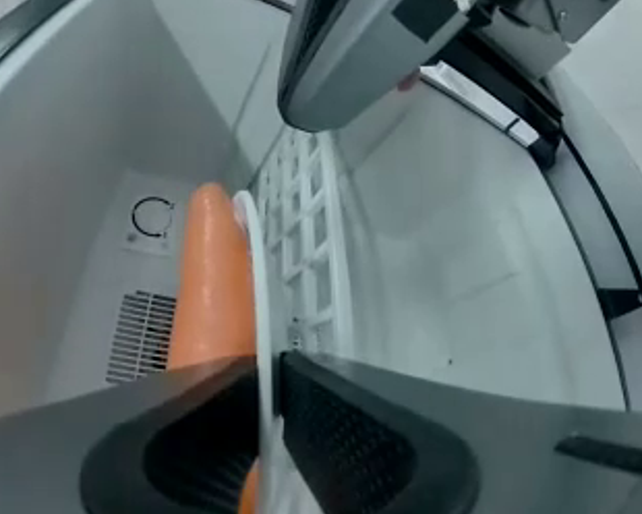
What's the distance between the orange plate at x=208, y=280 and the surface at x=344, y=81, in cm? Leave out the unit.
10
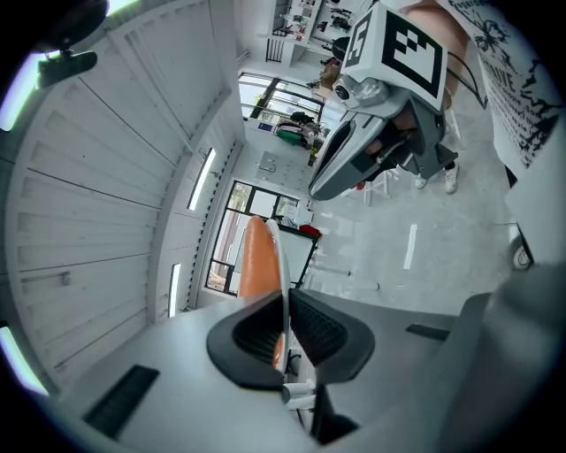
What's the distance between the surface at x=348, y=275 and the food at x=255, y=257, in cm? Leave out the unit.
186
